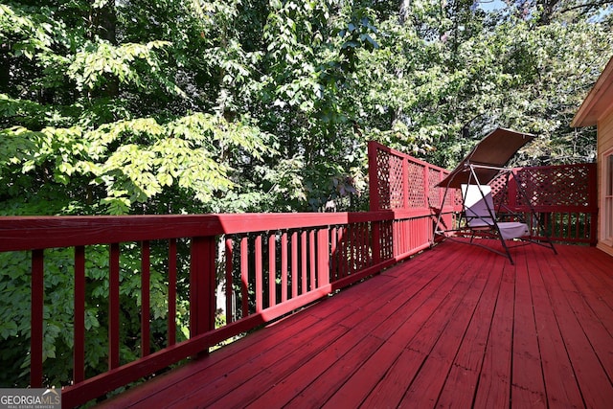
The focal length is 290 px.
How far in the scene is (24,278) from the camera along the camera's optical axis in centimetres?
315

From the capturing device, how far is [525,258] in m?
4.06

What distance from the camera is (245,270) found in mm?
1717

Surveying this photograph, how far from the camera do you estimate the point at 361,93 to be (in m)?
6.52

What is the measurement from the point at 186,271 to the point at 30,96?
424 centimetres

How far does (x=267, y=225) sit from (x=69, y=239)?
1.02 meters

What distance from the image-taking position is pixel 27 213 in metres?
3.95

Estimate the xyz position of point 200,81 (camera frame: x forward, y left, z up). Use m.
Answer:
(6.12, 2.25, 2.61)

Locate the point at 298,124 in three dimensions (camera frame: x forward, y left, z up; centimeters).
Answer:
(650, 18, 182)

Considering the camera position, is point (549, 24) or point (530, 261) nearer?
point (530, 261)

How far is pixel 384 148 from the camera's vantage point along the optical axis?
3494mm

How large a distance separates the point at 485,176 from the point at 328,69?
3326mm

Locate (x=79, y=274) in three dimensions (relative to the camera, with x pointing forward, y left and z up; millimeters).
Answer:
(1083, 857, -263)

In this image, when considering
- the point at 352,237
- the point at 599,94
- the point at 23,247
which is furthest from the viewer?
the point at 599,94

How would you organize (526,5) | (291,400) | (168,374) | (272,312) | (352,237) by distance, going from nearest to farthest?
(291,400), (168,374), (272,312), (352,237), (526,5)

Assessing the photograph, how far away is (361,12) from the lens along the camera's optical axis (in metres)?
2.49

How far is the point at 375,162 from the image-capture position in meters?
3.33

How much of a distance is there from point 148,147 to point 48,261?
1.91m

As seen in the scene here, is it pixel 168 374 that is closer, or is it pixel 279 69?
pixel 168 374

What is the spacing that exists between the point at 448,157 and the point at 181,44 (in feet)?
24.7

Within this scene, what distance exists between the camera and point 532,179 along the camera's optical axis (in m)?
5.84

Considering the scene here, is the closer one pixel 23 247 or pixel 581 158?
pixel 23 247

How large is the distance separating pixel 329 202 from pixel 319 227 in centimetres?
446
